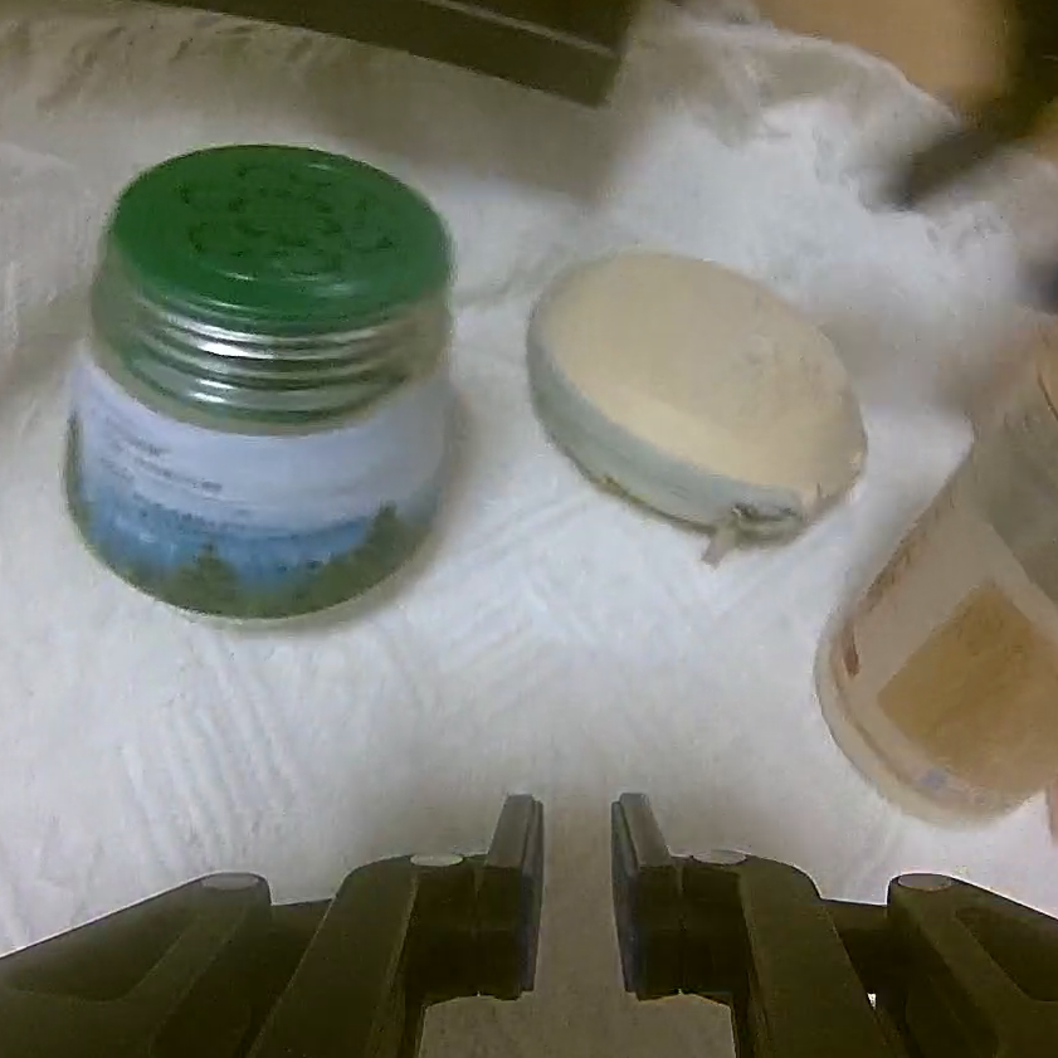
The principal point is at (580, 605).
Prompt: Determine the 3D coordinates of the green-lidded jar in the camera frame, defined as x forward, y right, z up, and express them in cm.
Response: (14.2, -4.9, 3.4)

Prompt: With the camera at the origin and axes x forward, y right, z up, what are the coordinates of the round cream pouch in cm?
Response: (23.7, 3.2, 5.0)

